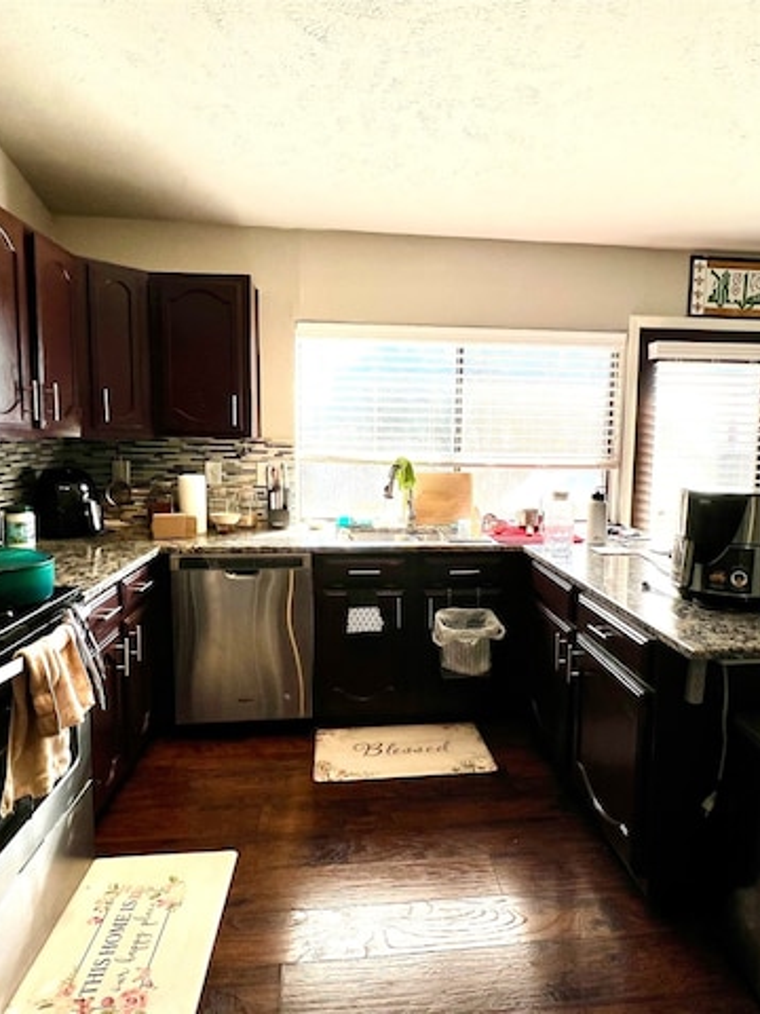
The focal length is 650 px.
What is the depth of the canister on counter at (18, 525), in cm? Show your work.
Opposite edges: (20, 507), (20, 548)
True span ≈ 15.7 cm
Span in the image = 548 - 507 = 41 px
Distance from the camera = focal length * true span / span in the image = 650 * 15.7 / 41 = 248.9 cm
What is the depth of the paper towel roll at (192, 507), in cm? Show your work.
Opposite edges: (195, 472), (198, 534)
True span ≈ 29.9 cm
Span in the image = sqrt((198 - 195)^2 + (534 - 472)^2) = 62 px
Distance from the camera = focal length * true span / span in the image = 650 * 29.9 / 62 = 313.5 cm
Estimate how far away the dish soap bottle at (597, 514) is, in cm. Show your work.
Opposite edges: (597, 490), (597, 546)
True span ≈ 25.9 cm
Span in the image = 546 - 490 = 56 px
Distance from the camera = focal length * true span / span in the image = 650 * 25.9 / 56 = 300.6 cm
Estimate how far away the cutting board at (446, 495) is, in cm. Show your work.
Opposite edges: (412, 499), (472, 499)
True span ≈ 32.7 cm
Span in the image = 472 - 412 = 60 px
Distance from the camera = focal length * true span / span in the image = 650 * 32.7 / 60 = 354.3 cm
